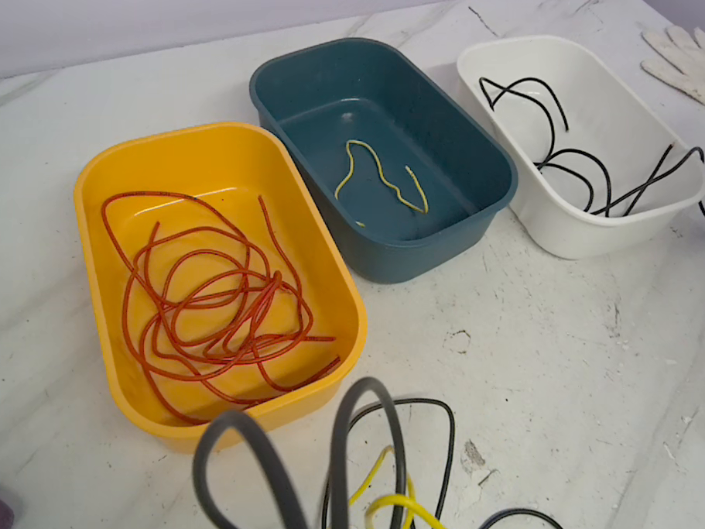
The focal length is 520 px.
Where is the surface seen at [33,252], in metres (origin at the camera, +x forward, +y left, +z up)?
(0.428, 0.264, 0.008)

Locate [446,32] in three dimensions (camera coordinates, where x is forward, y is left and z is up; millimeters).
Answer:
(687, -120, 280)

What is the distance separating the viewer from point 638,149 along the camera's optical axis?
52.7 cm

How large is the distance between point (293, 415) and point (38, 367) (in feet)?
0.627

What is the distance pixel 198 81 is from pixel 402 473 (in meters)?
0.443

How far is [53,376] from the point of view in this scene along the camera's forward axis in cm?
36.9

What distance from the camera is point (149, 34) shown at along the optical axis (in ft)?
2.040

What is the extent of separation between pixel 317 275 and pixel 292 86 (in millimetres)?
213

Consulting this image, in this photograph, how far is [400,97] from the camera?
540 mm

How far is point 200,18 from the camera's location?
0.636m

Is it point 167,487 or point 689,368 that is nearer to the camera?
point 167,487

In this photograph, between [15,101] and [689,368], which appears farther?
[15,101]

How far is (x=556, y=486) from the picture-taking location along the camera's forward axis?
35.8cm

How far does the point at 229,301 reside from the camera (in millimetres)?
409

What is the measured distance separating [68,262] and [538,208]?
0.396 meters

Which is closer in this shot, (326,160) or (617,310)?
(617,310)

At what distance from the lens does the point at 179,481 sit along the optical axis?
13.23 inches

